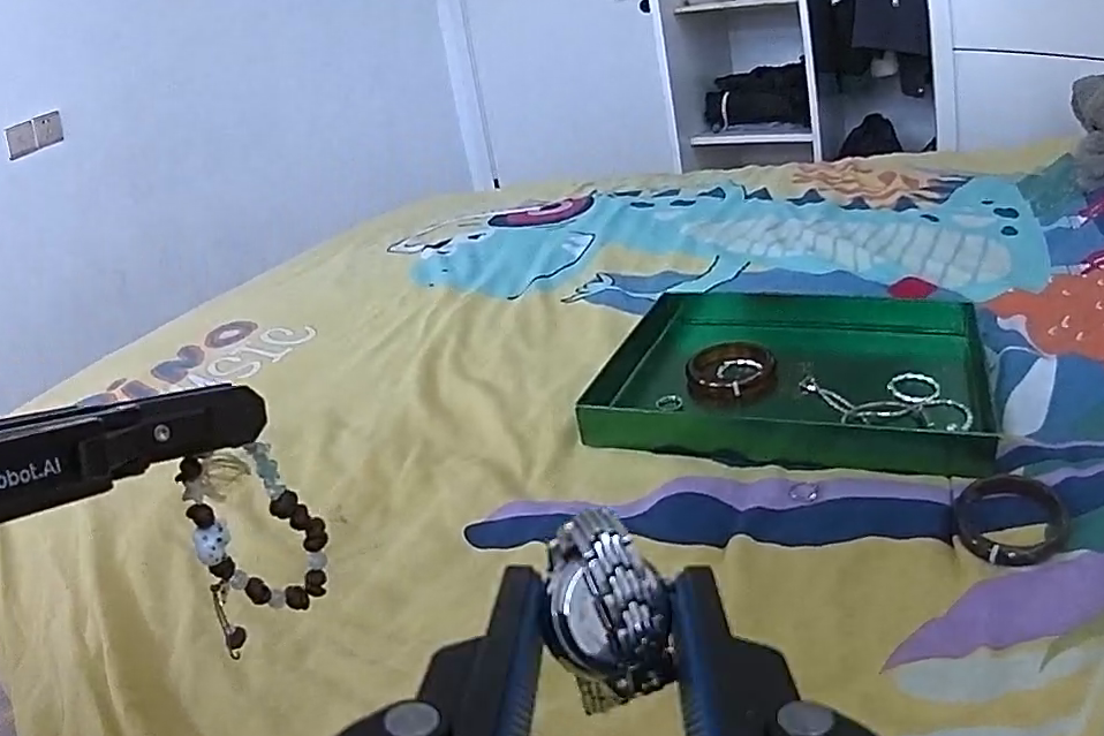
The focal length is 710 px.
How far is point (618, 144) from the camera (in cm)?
250.9
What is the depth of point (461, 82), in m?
2.645
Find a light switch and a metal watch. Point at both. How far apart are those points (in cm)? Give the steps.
Light switch: at (43, 126), depth: about 128.8 cm
Metal watch: at (609, 614), depth: about 11.2 cm
Gap in the image plane: about 163.9 cm
Depth gap = 128.8 - 11.2 = 117.6 cm
Total distance = sqrt(gap in the image plane^2 + depth gap^2) = sqrt(163.9^2 + 117.6^2) = 201.7 cm
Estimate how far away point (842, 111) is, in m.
1.794
